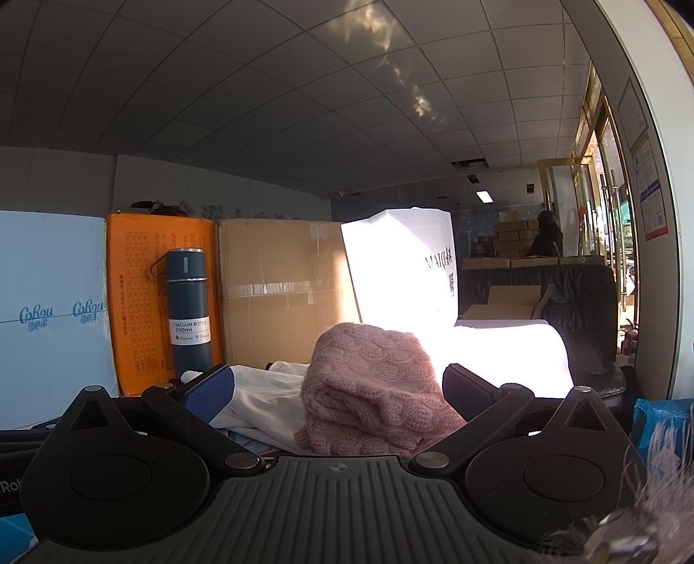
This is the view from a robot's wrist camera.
1. Do you have the white bag in sight?
yes
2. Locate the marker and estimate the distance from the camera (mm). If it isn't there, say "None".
None
3. How distant is the point at x=276, y=212 from the point at x=404, y=250?
roughly 5028mm
4. Where in the image do you see the pink knitted sweater, and how far from the camera (in mm)? If it isn't there, say "None".
x=373, y=386, 238mm
